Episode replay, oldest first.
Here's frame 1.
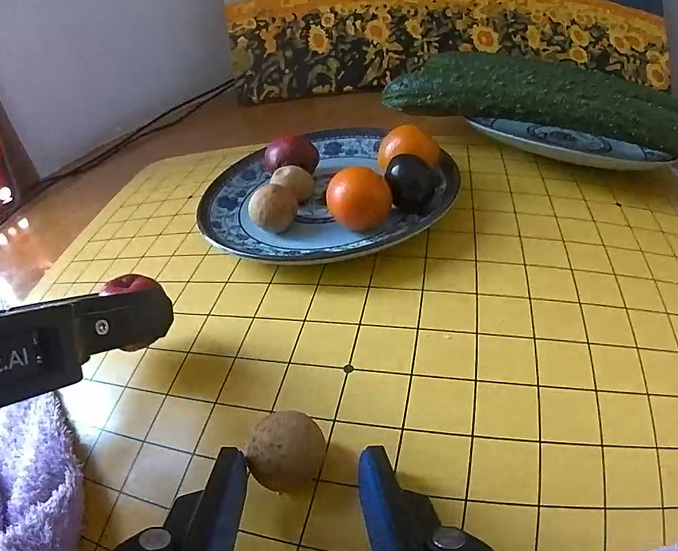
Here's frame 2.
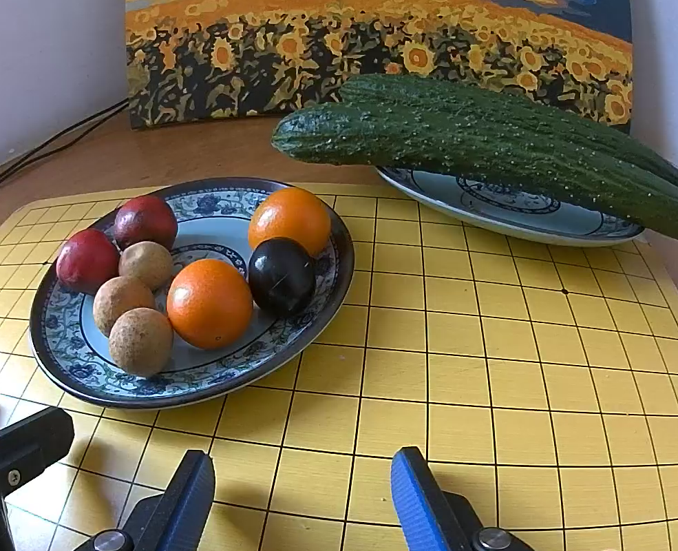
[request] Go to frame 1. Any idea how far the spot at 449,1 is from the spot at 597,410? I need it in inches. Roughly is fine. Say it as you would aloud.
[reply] sixteen inches
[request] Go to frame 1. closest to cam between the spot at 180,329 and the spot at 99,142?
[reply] the spot at 180,329
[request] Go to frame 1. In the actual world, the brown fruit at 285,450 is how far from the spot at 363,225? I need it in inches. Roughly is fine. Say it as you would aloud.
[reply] five inches
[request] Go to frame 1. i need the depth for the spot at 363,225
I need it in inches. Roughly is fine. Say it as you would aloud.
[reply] eight inches
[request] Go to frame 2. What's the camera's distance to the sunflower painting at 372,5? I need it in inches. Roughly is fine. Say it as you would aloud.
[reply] thirteen inches
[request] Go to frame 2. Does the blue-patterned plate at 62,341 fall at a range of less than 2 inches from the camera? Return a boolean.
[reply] false
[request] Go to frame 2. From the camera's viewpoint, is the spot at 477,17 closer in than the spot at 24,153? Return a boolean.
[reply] true
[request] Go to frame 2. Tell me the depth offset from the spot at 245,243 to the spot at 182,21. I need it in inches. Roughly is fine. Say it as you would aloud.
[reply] five inches
